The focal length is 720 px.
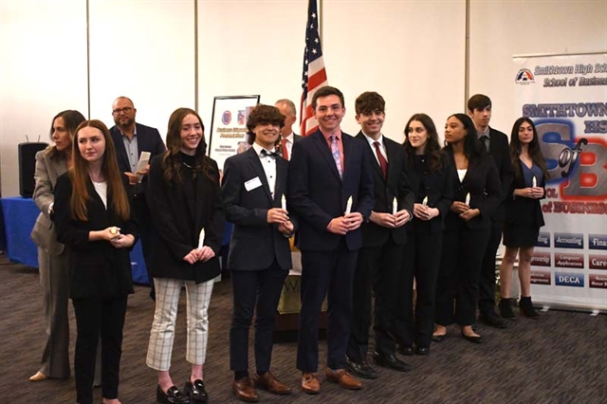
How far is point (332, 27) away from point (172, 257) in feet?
13.9

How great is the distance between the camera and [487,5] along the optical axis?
20.7 ft

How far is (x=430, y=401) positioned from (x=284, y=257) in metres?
1.05

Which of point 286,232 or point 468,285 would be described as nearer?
point 286,232

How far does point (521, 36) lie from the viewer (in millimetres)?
6184

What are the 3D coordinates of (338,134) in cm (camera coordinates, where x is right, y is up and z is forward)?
(18, 36, 384)

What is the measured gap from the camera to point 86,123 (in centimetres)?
334

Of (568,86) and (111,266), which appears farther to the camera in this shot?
(568,86)

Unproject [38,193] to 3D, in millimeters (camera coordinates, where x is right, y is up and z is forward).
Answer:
(-1405, 43, 3826)

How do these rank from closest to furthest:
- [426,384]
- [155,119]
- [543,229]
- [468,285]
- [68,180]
[68,180]
[426,384]
[468,285]
[543,229]
[155,119]

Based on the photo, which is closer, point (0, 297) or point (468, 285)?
point (468, 285)

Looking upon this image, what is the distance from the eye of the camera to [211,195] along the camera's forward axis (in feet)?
11.6

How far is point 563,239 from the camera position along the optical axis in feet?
18.8

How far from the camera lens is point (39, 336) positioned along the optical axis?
16.6ft

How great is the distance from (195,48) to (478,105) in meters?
3.87

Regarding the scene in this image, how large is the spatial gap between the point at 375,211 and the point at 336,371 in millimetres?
907

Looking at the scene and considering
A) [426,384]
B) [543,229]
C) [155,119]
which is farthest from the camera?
[155,119]

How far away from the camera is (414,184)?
4355mm

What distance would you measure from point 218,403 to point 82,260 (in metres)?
1.04

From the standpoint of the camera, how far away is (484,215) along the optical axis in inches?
188

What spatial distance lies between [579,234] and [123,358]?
11.7 feet

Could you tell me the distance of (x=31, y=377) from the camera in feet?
13.3

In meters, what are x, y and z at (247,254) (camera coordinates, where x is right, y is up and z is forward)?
(-0.28, -0.26, 3.60)
